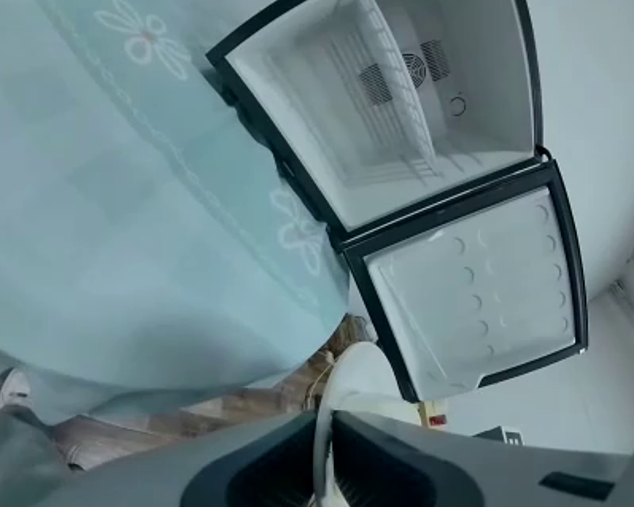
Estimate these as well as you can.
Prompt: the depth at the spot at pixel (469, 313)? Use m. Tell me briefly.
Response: That's 0.406 m.

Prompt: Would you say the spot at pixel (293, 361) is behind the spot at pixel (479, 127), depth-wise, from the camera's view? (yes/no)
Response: no

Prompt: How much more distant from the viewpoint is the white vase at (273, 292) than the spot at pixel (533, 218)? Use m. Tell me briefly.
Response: This photo doesn't show any white vase.

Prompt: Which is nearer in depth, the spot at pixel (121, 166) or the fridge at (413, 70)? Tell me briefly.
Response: Looks like the spot at pixel (121, 166).

